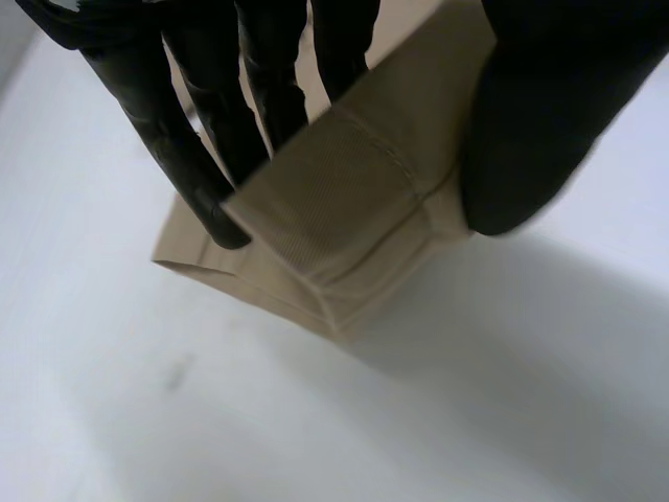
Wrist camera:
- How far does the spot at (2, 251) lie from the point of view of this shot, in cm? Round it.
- About 45 centimetres.
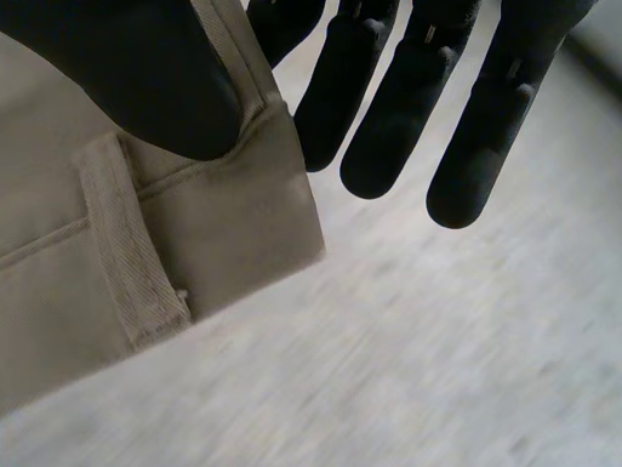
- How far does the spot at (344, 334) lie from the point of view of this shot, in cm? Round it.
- About 57 centimetres.
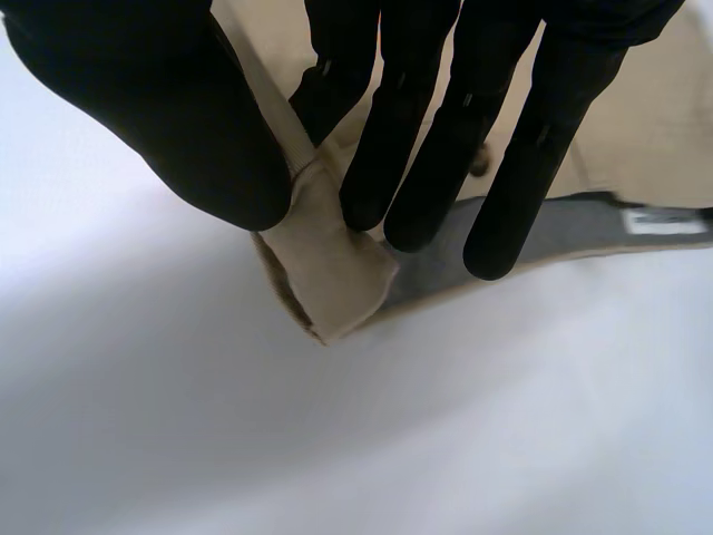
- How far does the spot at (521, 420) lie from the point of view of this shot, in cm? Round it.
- About 20 centimetres.
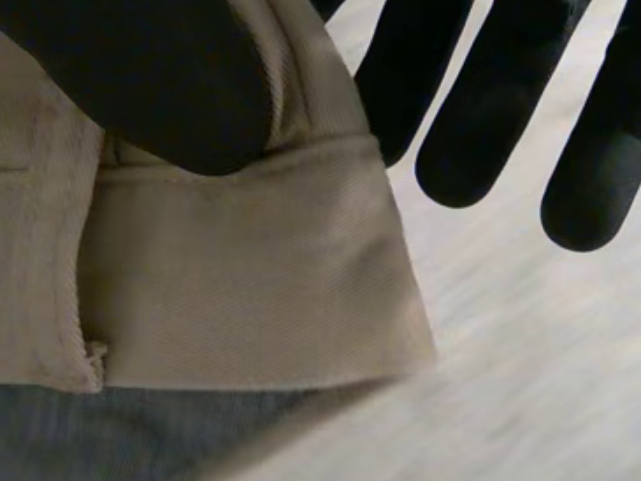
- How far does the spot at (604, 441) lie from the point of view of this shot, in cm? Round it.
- About 51 centimetres.
